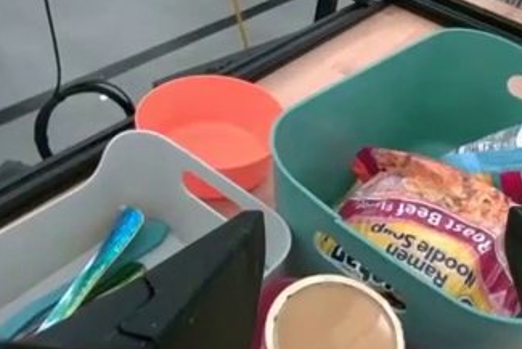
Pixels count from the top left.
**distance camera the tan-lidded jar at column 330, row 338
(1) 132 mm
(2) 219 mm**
(2) 219 mm

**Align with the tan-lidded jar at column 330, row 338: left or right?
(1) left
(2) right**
(1) left

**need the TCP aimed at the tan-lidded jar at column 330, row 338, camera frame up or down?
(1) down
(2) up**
(1) down

